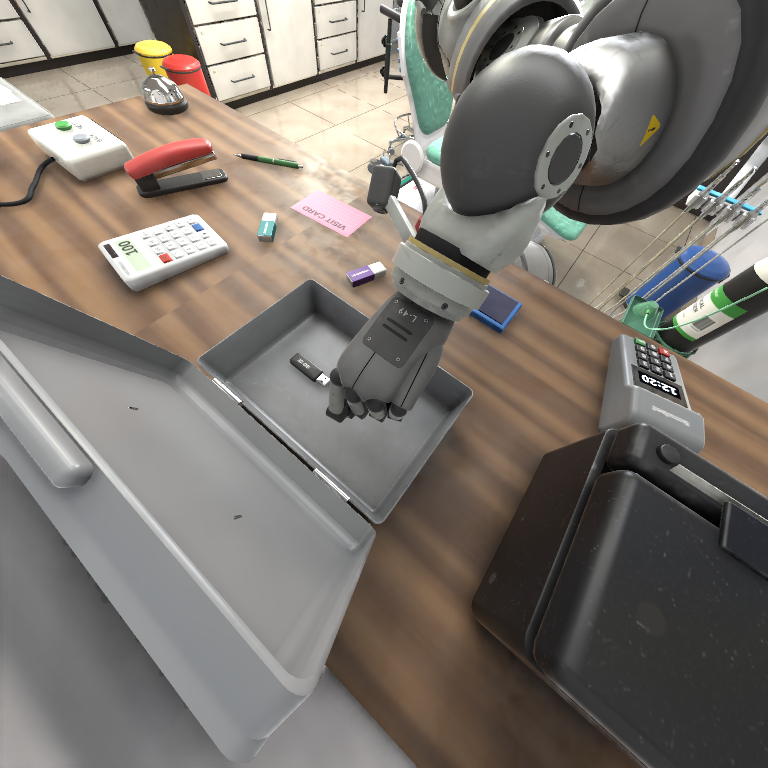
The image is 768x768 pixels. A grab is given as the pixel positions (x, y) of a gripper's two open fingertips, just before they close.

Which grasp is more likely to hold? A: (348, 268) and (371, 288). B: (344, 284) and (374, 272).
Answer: A

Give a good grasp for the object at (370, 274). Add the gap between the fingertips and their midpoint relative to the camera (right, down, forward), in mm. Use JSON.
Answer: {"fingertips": [[348, 267], [380, 286]], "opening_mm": 63, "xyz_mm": [-31, -169, 433]}

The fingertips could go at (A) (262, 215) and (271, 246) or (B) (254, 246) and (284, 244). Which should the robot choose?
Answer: A

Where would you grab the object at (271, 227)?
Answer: [[255, 228], [282, 230]]

